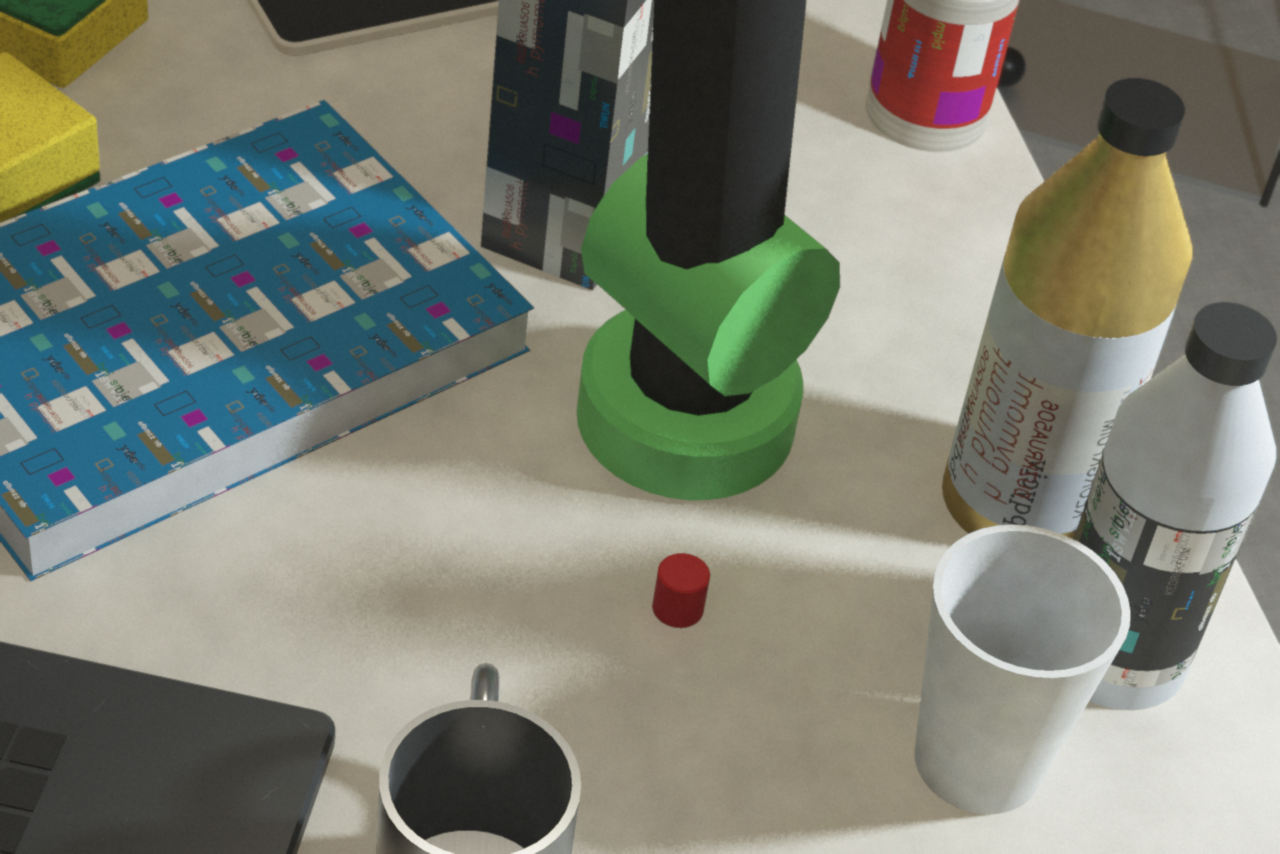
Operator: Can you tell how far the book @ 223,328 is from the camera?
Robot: 1062 mm
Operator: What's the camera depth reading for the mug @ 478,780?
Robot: 902 mm
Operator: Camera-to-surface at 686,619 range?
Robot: 1003 mm
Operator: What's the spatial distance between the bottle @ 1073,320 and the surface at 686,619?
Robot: 195 mm
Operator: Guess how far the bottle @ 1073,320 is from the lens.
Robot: 957 mm
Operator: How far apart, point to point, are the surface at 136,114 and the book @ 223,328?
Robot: 183 mm
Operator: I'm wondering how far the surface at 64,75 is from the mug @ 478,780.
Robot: 471 mm
